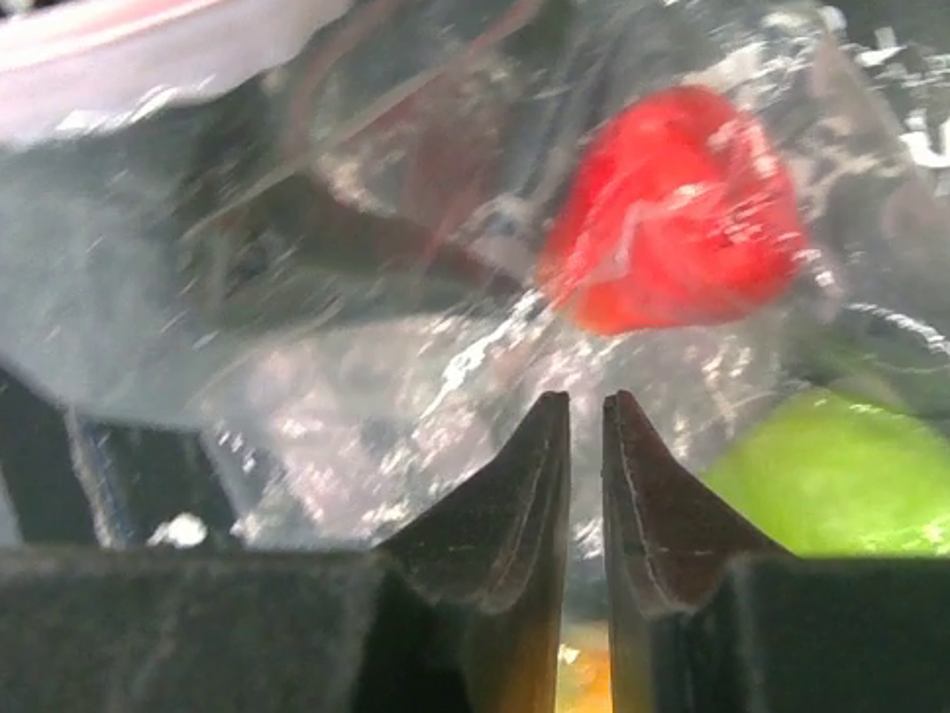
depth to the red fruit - 22 cm
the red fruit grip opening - 7 cm
